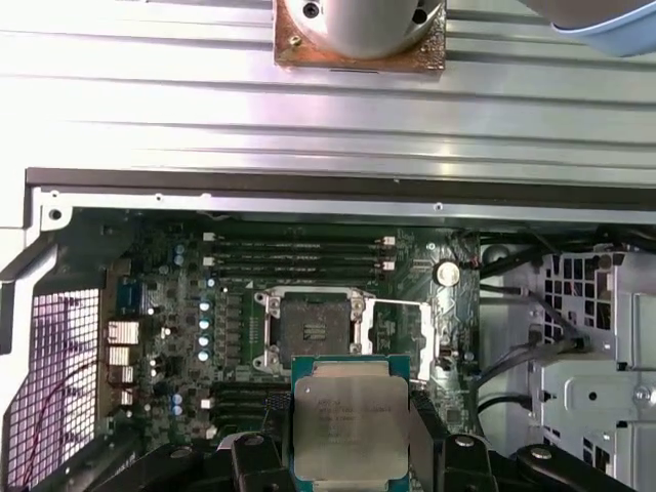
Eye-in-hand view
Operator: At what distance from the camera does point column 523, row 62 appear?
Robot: 38.7 centimetres
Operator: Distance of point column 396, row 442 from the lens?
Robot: 15.1 centimetres
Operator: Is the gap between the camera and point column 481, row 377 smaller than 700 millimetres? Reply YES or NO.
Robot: YES
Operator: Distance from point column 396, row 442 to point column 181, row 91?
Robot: 34.6 centimetres
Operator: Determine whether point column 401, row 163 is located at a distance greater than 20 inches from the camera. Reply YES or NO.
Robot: NO
